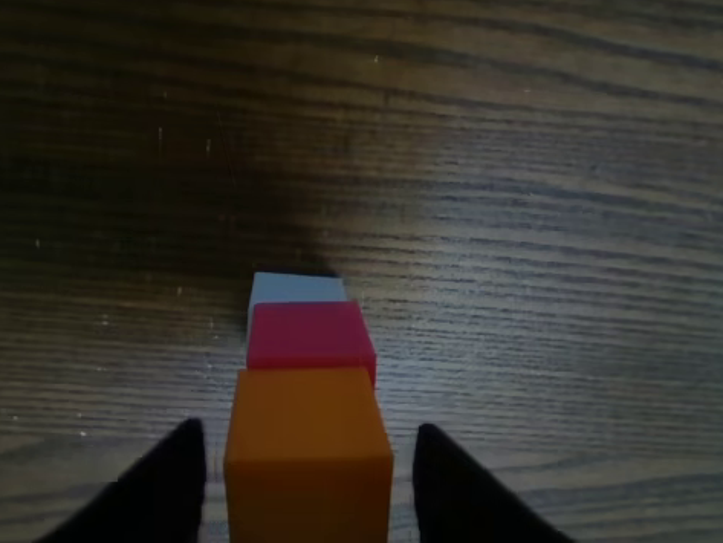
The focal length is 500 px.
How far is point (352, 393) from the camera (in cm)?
8.9
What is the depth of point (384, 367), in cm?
15.7
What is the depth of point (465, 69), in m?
0.130
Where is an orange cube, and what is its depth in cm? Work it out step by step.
Pixel: (308, 450)
Edge pixels: (225, 455), (392, 455)
Apparent size = 392 − 225 = 167 px
True size ≈ 2.6 cm
Distance from the camera = focal length × true size ÷ apparent size = 500 × 2.6 ÷ 167 = 7.8 cm
